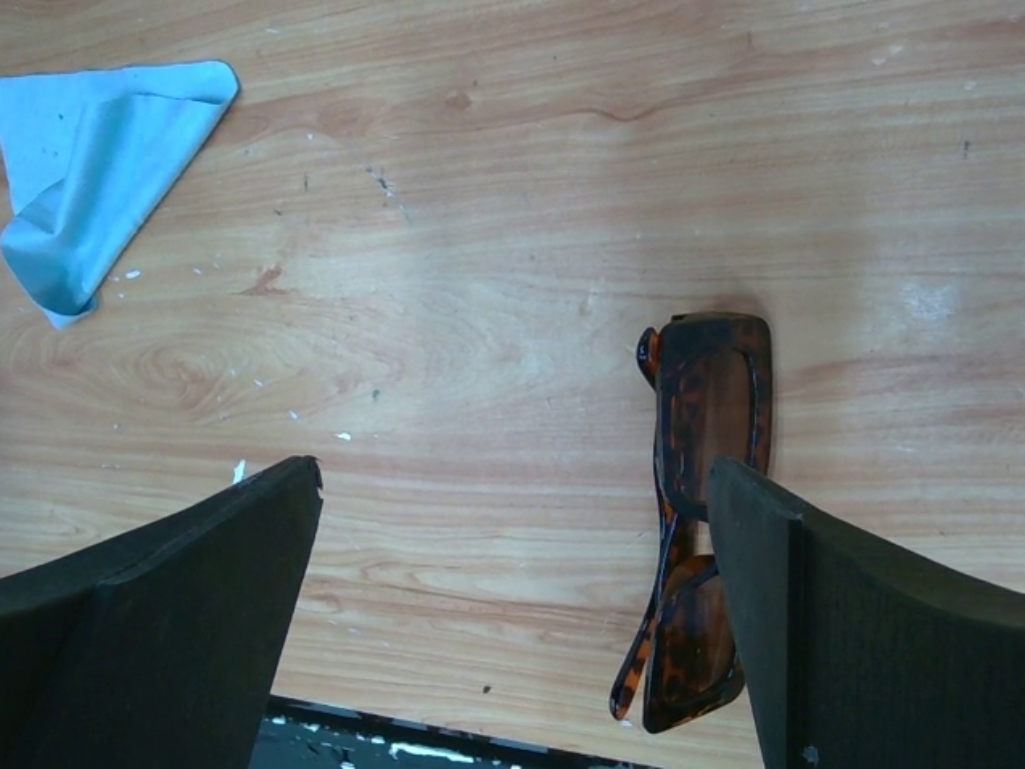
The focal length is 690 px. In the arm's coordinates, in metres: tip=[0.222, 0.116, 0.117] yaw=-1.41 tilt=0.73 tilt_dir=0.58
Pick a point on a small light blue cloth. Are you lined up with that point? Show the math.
Small light blue cloth: at (105, 129)
Spot straight below the gripper: (621, 382)
Offset right in the image ≈ -0.215 m
Offset up in the image ≈ 0.093 m
Image right, in the arm's axes = (cos(yaw), sin(yaw)) = (cos(-1.41), sin(-1.41)) = (0.160, -0.987)
Image up, in the arm's axes = (-sin(yaw), cos(yaw)) = (0.987, 0.160)
Move = offset right × image right + offset up × image up = -0.215 × (0.160, -0.987) + 0.093 × (0.987, 0.160) = (0.057, 0.227) m
New position = tip + move = (0.222, 0.116) + (0.057, 0.227) = (0.279, 0.343) m
Distance to move = √(0.057² + 0.227²) = 0.234 m
Lined up (within 0.02 m)? 0.234 ≥ 0.02, so no
